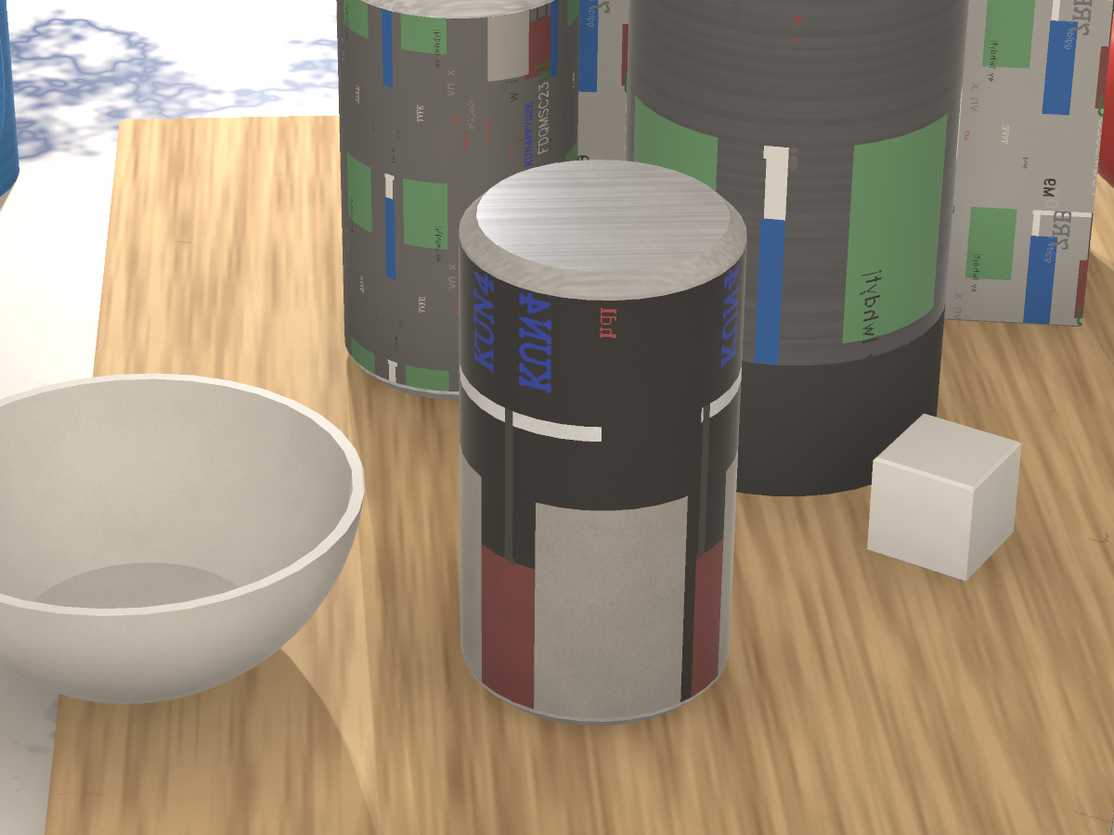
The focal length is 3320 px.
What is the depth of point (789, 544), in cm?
86.6
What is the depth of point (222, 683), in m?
0.79
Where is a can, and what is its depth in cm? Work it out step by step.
Pixel: (599, 438)
Edges: (602, 160), (602, 725)
Apparent size = 725 - 160 = 565 px
True size ~ 13.4 cm
Distance from the camera = focal length * true size / apparent size = 3320 * 13.4 / 565 = 78.7 cm
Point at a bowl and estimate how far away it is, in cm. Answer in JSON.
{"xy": [164, 532], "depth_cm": 84.8}
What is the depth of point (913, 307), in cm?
87.3
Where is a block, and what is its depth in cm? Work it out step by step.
Pixel: (943, 496)
Edges: (922, 567), (964, 426)
Apparent size = sqrt((964 - 922)**2 + (567 - 426)**2) = 147 px
True size ~ 3.9 cm
Distance from the camera = focal length * true size / apparent size = 3320 * 3.9 / 147 = 88.1 cm
